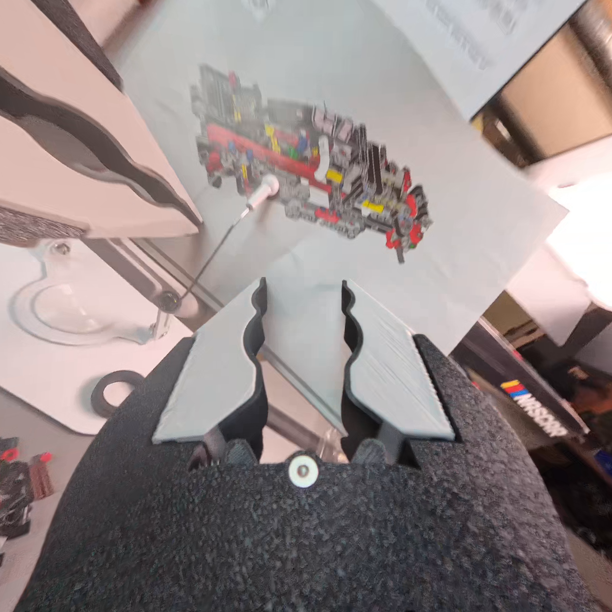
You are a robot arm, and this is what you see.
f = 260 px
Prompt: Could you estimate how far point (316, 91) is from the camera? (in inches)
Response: 5.9 in.

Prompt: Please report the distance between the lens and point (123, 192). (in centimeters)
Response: 10.3 cm.

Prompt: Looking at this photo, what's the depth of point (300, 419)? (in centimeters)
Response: 37.0 cm.

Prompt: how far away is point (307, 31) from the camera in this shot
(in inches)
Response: 5.8 in.

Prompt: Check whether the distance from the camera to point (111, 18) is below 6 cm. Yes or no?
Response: No.

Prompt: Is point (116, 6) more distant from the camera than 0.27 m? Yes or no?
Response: No.

